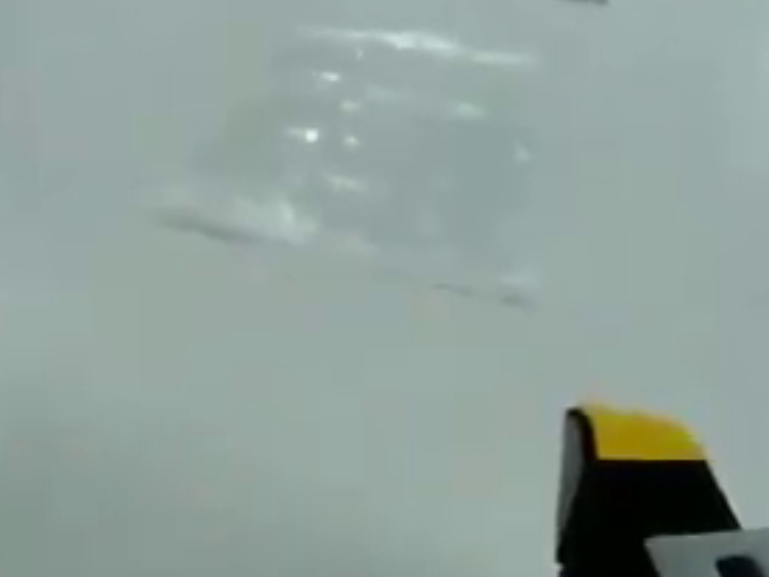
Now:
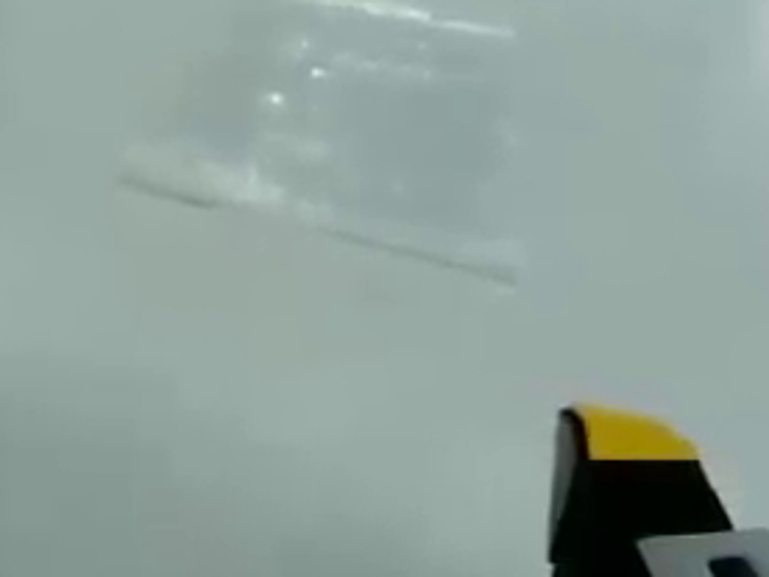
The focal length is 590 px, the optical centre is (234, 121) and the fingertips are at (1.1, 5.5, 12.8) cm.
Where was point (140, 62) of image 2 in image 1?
[166, 98]
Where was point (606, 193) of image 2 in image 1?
[626, 216]
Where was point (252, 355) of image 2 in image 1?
[273, 384]
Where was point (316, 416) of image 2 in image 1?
[333, 442]
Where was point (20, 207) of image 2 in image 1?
[45, 239]
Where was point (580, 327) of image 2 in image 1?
[595, 345]
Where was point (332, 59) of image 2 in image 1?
[358, 92]
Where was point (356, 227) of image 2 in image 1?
[380, 256]
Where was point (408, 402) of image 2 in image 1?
[424, 426]
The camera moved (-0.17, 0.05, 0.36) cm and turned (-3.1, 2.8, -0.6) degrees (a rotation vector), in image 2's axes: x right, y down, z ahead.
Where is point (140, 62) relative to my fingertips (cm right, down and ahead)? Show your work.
In image 1: (166, 98)
Lens distortion: small
Without the rotation = (166, 98) rotated by (3.1, -2.8, 0.6) degrees = (137, 65)
Shift in x = 137 - 140 = -3 px, too small to triangulate
Depth by eye ≈ 34.3 cm
Right of the camera = (x - centre x) * depth / focal length = (140 - 234) * 34.3 / 590 = -5.5 cm
Down from the camera = (y - centre y) * depth / focal length = (62 - 121) * 34.3 / 590 = -3.4 cm
From the fingertips = (right, down, depth) - fingertips = (-5.5, -3.4, 34.3) - (1.1, 5.5, 12.8) = (-6.6, -8.9, 21.5) cm
Between the fingers? no
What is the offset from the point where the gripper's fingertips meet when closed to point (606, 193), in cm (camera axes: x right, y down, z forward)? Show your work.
In image 1: (626, 216)
Lens distortion: too large to triangulate
Depth by eye ≈ 24.1 cm
Right of the camera ≈ 17.8 cm
Down from the camera ≈ 3.4 cm
From the fingertips = (right, down, depth) - fingertips = (17.8, 3.4, 24.1) - (1.1, 5.5, 12.8) = (16.7, -2.1, 11.3) cm
Between the fingers? no
